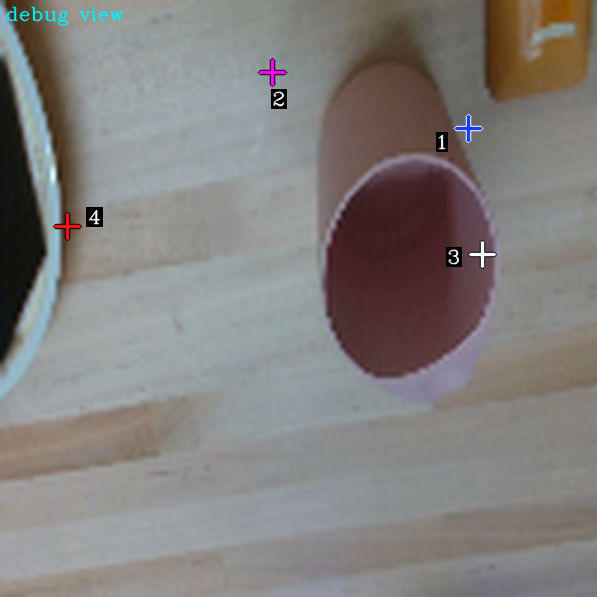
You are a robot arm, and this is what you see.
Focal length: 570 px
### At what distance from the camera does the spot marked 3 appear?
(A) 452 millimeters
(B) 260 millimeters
(B) 260 millimeters

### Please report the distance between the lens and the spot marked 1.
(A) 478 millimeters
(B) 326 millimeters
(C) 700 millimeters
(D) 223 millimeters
(B) 326 millimeters

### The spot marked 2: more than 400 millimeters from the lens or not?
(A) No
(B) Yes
(A) No

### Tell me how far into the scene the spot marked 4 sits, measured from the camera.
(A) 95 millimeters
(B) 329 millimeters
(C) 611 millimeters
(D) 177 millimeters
(B) 329 millimeters

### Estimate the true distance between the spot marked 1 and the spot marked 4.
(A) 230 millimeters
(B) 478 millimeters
(A) 230 millimeters

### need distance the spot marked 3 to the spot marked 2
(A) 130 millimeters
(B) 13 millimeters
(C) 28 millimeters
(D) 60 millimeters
(A) 130 millimeters

